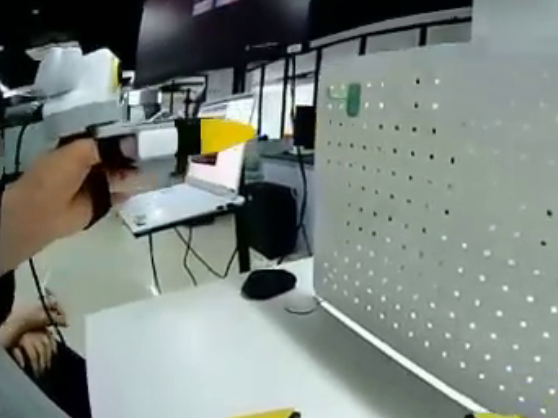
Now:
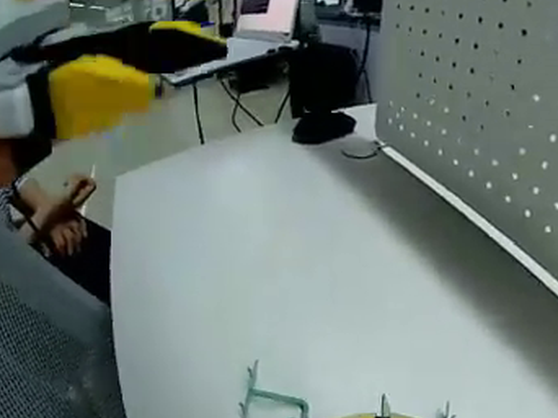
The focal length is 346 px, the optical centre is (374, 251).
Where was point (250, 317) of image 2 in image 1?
out of view
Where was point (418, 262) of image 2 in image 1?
[355, 403]
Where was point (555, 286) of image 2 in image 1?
[476, 408]
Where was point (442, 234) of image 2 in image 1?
[375, 378]
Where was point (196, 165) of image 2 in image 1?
[158, 314]
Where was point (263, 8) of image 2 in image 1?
[212, 161]
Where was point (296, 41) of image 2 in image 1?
[241, 198]
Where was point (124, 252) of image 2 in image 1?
[101, 389]
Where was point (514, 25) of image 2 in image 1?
[420, 199]
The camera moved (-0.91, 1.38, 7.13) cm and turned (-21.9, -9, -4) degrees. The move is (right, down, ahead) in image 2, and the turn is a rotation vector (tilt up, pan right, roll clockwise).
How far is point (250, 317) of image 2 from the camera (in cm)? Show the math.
In image 1: out of view, so can't triangulate
Depth by eye: about 26.1 cm
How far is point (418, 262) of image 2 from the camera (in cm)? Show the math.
In image 1: (355, 403)
Lens distortion: too large to triangulate
Depth by eye: about 31.5 cm
